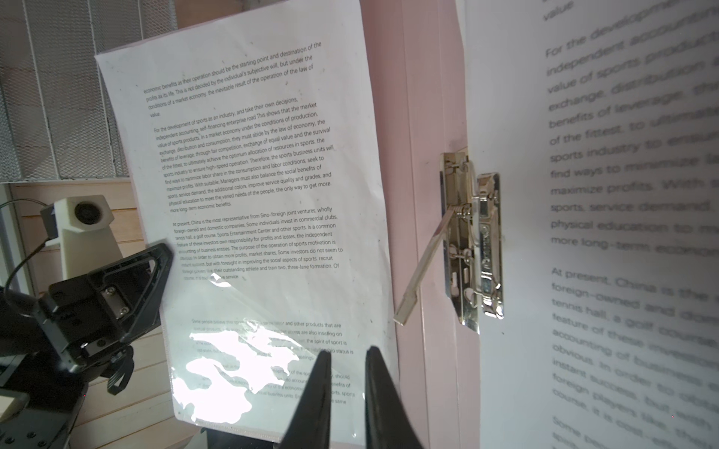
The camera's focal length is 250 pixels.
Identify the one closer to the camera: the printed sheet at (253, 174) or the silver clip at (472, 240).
The nearer one is the silver clip.
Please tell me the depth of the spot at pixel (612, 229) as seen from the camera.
Approximately 3.6 inches.
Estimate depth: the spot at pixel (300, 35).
The spot at pixel (300, 35) sits about 6.6 inches away.
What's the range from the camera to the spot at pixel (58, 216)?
8.9 inches, roughly.
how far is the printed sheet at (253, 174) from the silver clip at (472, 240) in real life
Roughly 6.1 inches in a straight line.
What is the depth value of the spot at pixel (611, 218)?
3.6 inches, roughly.
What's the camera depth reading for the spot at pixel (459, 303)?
Roughly 5.7 inches from the viewpoint.
